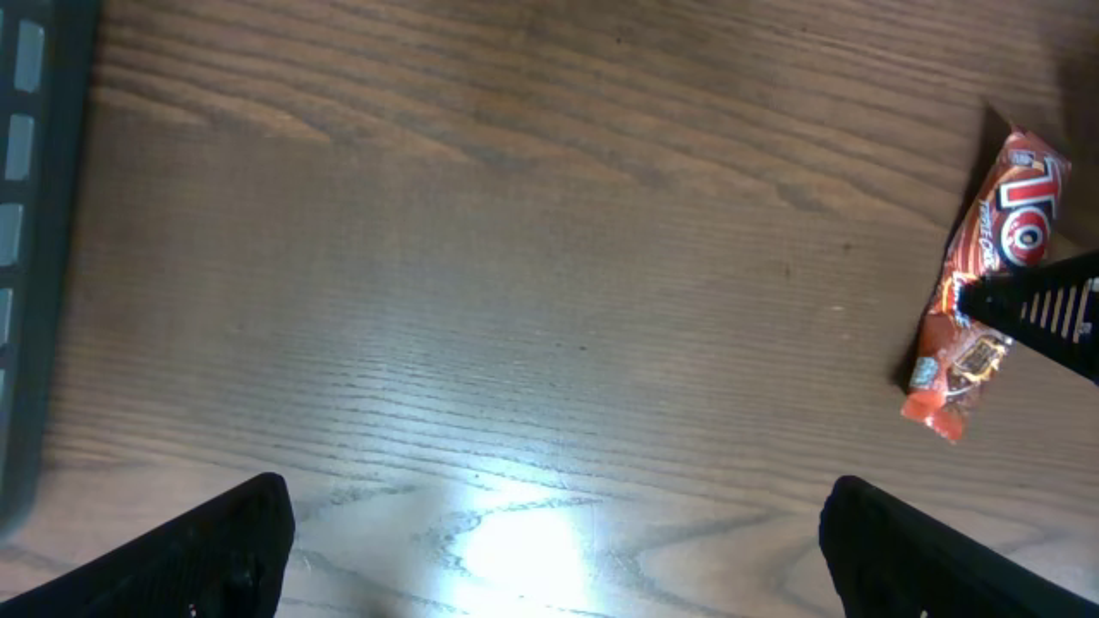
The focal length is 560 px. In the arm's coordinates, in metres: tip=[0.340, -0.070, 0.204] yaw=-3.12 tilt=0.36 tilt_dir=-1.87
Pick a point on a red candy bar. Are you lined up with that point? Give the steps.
Red candy bar: pixel (1001, 237)
Spot straight below the gripper: (505, 327)
Error right in the picture ≈ 0.278 m
Error up in the picture ≈ 0.052 m
Picture right, in the arm's axes = (cos(yaw), sin(yaw)) = (cos(-3.12), sin(-3.12)) = (-1.000, -0.022)
Picture up, in the arm's axes = (-sin(yaw), cos(yaw)) = (0.022, -1.000)
Move = error right × picture right + error up × picture up = 0.278 × (-1.000, -0.022) + 0.052 × (0.022, -1.000) = (-0.277, -0.058) m
Goal = tip + move = (0.340, -0.070) + (-0.277, -0.058) = (0.063, -0.128) m
Length of the move = √((-0.277)² + (-0.058)²) = 0.283 m
Lined up (within 0.02 m)? 0.283 ≥ 0.02, so no
